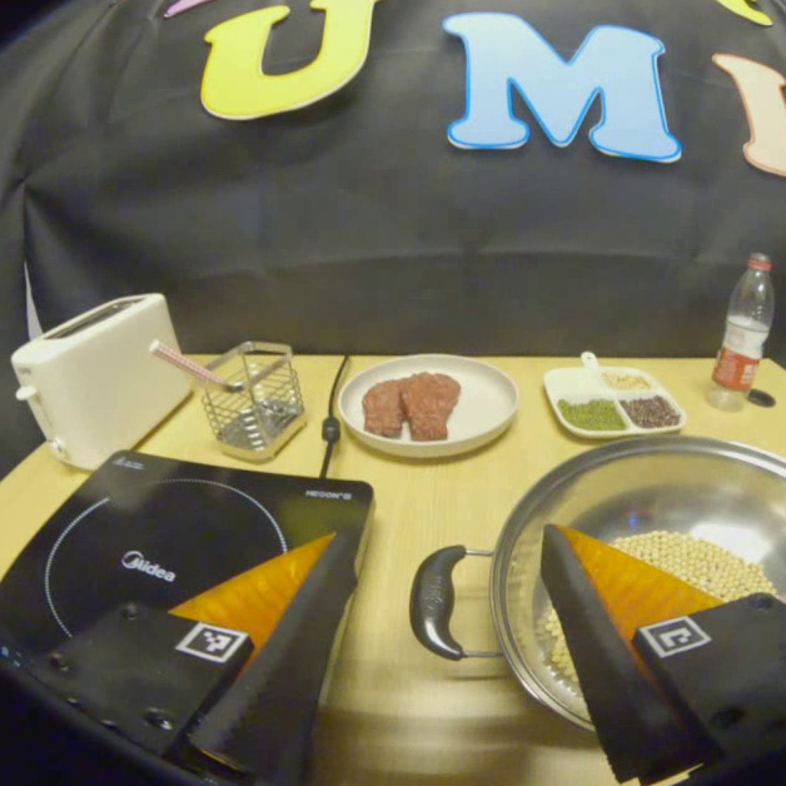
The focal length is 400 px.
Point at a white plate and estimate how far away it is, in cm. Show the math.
Location: (484, 411)
Edges: (338, 405), (517, 405)
Span in the image = 517 - 338 = 179 px
Real span ≈ 21.7 cm
Depth = focal length * real span / span in the image = 400 * 21.7 / 179 = 48.5 cm
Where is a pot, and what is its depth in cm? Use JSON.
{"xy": [707, 488], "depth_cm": 25.9}
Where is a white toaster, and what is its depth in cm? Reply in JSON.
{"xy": [102, 392], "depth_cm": 34.7}
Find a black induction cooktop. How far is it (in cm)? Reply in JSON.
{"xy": [168, 523], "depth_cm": 23.4}
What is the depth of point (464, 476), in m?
0.379
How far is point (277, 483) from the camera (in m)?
0.293
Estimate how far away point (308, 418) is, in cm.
47.8
